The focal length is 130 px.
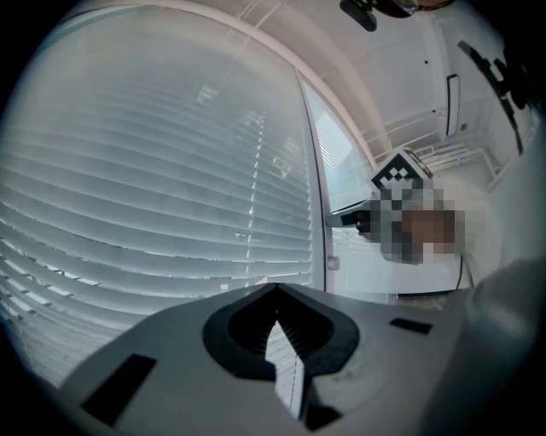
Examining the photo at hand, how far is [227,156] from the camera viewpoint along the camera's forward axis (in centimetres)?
19.6

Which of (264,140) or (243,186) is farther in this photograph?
(264,140)

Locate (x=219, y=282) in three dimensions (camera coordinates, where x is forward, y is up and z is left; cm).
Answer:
(15.2, -8.4, 7.1)

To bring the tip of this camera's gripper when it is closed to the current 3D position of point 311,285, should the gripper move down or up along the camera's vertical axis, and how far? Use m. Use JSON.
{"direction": "down", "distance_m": 0.091}

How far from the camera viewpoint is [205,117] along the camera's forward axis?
17.9cm

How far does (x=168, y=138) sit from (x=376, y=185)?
30.1 cm

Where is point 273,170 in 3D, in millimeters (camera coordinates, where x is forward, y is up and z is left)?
(254, 98, 1)

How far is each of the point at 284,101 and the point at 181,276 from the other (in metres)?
0.552

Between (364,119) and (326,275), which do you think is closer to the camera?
(326,275)

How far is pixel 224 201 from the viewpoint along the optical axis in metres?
0.181

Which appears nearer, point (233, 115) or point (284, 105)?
point (233, 115)

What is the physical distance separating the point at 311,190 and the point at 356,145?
149.1 centimetres

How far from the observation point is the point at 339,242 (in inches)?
14.80

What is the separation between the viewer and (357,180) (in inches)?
28.08

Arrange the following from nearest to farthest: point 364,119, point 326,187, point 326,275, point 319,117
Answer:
point 326,275, point 326,187, point 319,117, point 364,119

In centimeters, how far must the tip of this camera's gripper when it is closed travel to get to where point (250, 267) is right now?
8.8

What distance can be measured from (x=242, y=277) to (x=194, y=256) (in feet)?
0.238

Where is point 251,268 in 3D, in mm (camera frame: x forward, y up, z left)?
(184, -76, 34)

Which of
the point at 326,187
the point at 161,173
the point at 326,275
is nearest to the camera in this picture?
the point at 161,173

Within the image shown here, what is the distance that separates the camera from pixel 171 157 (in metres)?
0.141

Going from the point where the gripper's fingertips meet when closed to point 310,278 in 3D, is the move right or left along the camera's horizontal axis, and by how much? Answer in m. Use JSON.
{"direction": "right", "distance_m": 0.068}

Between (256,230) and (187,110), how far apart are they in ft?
0.806

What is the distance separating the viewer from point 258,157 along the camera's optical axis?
23.8cm

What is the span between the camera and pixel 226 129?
203 mm

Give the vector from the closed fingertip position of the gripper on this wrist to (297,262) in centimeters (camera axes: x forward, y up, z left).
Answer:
(13.3, -3.4, -3.8)

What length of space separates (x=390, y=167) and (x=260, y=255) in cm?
22.2

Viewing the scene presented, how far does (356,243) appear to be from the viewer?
1.495 ft
